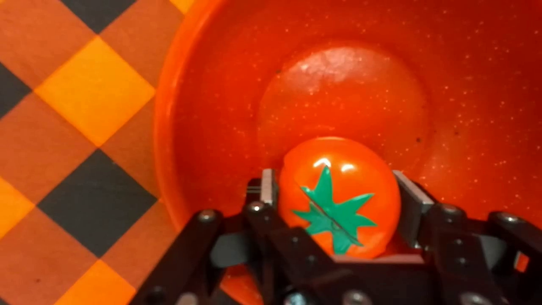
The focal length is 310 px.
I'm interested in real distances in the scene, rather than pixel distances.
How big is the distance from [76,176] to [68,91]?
4.4cm

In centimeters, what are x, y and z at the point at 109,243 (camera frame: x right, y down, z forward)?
(-8.3, 4.7, 16.0)

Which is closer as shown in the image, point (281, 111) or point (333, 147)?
point (333, 147)

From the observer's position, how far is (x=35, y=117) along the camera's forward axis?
0.155m

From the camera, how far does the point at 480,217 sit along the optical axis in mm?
152

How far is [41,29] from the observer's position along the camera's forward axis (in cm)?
15.7

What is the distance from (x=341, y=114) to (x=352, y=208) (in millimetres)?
59

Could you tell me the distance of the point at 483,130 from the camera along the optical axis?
0.159m

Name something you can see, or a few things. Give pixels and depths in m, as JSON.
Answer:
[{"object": "red bowl", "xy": [220, 93], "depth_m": 0.145}, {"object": "tomato", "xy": [338, 163], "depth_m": 0.141}]

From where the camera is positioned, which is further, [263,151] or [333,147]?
[263,151]

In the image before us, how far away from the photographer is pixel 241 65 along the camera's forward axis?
147mm

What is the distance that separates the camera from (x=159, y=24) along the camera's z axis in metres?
0.167

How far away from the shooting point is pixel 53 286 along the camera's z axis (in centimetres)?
15.5

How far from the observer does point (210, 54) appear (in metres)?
0.129

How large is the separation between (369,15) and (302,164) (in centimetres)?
8.3

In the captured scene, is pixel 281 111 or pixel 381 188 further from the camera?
pixel 281 111

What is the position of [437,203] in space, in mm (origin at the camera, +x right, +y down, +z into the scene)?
(68, 21, 127)

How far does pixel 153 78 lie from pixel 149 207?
69mm
